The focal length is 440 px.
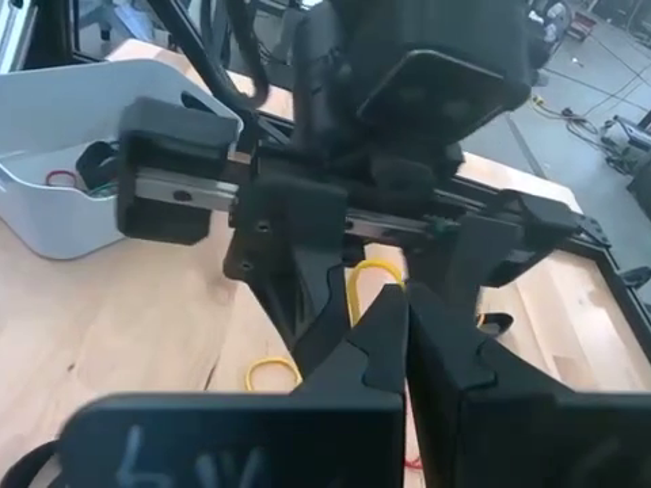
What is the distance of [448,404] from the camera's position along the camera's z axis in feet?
0.213

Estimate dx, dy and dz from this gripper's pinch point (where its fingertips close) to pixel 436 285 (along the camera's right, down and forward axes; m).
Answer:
(0.023, -0.002, 0.055)

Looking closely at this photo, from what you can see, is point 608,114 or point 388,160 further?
point 608,114

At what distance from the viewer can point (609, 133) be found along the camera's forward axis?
385.2 cm

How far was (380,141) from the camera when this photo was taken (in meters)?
0.162

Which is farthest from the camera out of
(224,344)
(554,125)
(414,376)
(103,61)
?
(554,125)

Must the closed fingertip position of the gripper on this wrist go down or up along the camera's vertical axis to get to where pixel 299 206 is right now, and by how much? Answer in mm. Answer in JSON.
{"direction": "up", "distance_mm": 29}

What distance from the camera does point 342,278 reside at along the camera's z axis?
0.142m

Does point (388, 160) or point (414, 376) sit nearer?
point (414, 376)

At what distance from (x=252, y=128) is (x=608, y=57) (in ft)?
17.749

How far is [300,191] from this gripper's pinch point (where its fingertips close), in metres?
0.051

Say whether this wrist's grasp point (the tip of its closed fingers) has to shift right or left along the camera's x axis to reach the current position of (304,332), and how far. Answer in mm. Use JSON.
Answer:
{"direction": "left", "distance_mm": 25}

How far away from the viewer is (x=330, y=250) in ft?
0.466

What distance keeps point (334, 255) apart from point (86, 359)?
0.241m

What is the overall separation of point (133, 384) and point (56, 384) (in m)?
0.044

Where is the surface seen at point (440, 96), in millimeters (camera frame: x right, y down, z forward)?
(38, -49, 143)

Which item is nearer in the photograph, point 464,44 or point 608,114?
point 464,44

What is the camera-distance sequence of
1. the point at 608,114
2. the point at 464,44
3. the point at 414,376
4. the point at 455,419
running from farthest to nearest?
the point at 608,114
the point at 464,44
the point at 414,376
the point at 455,419

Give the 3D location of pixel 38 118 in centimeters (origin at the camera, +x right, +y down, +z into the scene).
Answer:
(-24.5, -10.8, 39.3)

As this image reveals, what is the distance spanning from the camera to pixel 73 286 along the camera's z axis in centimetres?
33.9

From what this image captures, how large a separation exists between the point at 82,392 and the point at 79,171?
20.4 centimetres

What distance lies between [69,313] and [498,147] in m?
3.130

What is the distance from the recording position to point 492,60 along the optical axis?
0.427ft

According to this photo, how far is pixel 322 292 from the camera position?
0.453 feet

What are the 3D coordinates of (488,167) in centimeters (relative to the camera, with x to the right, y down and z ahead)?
(26.3, -12.3, 68.8)

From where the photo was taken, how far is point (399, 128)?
159mm

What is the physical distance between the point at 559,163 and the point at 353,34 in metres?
3.524
